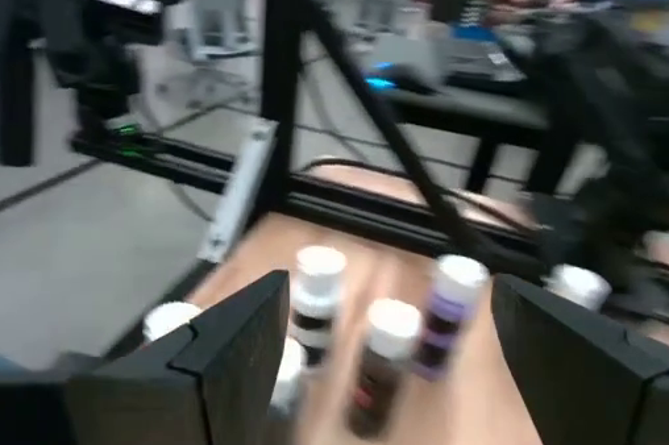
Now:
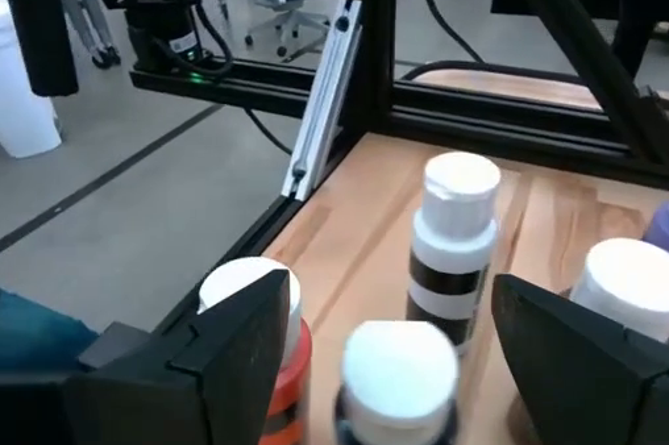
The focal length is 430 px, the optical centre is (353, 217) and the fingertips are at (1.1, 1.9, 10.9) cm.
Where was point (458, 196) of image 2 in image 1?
[318, 274]
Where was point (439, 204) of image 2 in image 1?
[306, 277]
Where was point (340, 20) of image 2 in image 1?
[259, 133]
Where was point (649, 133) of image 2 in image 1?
[457, 229]
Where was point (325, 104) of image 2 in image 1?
[242, 193]
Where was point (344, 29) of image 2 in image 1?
[263, 139]
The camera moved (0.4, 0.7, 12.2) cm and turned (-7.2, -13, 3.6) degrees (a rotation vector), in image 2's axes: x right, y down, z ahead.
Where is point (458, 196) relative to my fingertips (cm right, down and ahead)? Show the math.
In image 1: (318, 274)
Lens distortion: small
Without the rotation = (318, 274) rotated by (7.2, 13, -3.6) degrees = (418, 219)
Disparity in x = 418 − 458 = -40 px
Pixels from centre = 418 − 353 = 65 px
Depth = (focal length × move right − pixels from centre × move ahead) ÷ disparity = (430 × 0.4 − 65 × 12.2) ÷ (-40) = (172 − 793) ÷ (-40) = -621 ÷ (-40) = 15.5 cm
Right of the camera = (x − centre x) × depth ÷ focal length = (458 − 353) × 15.5 ÷ 430 = 3.8 cm
Down from the camera = (y − centre y) × depth ÷ focal length = (196 − 217) × 15.5 ÷ 430 = -0.8 cm
Offset = (right, down, depth) − fingertips = (3.8, -0.8, 15.5) − (1.1, 1.9, 10.9) = (2.7, -2.7, 4.6) cm
Would the fingertips close on that exact spot? no
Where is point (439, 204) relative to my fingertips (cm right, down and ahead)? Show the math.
In image 1: (306, 277)
Lens distortion: small
Without the rotation = (306, 277) rotated by (7.2, 13, -3.6) degrees = (406, 222)
Disparity in x = 406 − 439 = -33 px
Pixels from centre = 406 − 353 = 53 px
Depth = (focal length × move right − pixels from centre × move ahead) ÷ disparity = (430 × 0.4 − 53 × 12.2) ÷ (-33) = (172 − 646.6) ÷ (-33) = -474.6 ÷ (-33) = 14.4 cm
Right of the camera = (x − centre x) × depth ÷ focal length = (439 − 353) × 14.4 ÷ 430 = 2.9 cm
Down from the camera = (y − centre y) × depth ÷ focal length = (204 − 217) × 14.4 ÷ 430 = -0.4 cm
Offset = (right, down, depth) − fingertips = (2.9, -0.4, 14.4) − (1.1, 1.9, 10.9) = (1.8, -2.3, 3.5) cm
Would the fingertips close on that exact spot? no
